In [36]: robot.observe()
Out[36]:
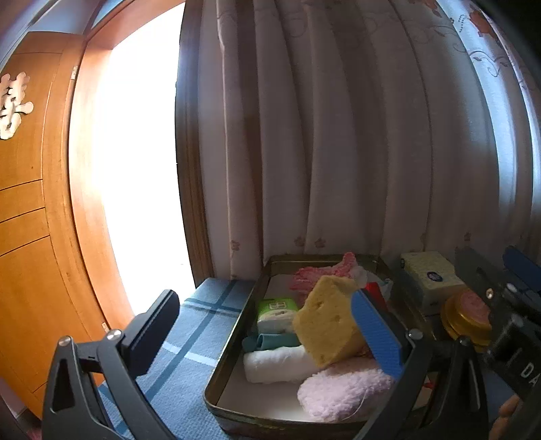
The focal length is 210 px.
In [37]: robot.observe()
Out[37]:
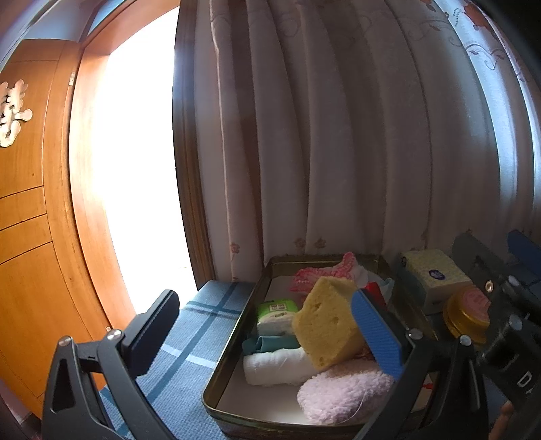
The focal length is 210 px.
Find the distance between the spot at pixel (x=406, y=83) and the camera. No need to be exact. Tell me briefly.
8 in from the camera.
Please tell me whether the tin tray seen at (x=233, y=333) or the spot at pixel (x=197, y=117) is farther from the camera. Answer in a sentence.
The spot at pixel (x=197, y=117) is the more distant one.
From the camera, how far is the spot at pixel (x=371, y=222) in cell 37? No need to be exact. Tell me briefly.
Roughly 11 in.
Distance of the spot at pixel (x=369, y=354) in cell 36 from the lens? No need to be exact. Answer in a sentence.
It's 5 in away.
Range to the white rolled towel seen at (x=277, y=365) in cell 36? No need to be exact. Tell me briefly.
6 in, roughly.
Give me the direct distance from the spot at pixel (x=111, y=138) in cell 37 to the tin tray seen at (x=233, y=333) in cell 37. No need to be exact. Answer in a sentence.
I get 29 in.
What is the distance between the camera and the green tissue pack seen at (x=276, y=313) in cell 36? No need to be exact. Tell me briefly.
8 in or so.
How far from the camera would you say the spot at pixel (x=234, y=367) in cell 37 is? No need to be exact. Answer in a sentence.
That's 7 in.
